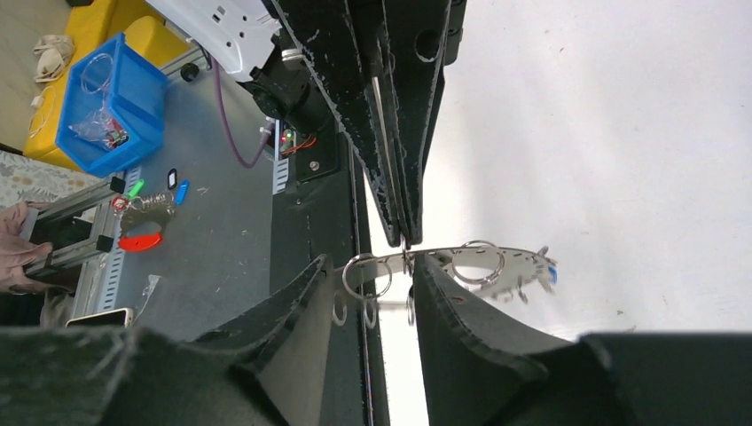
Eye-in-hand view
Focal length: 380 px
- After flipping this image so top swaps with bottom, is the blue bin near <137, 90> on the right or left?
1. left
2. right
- 1
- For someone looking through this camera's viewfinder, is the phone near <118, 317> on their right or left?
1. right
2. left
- 2
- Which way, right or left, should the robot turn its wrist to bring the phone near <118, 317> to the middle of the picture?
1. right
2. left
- 2
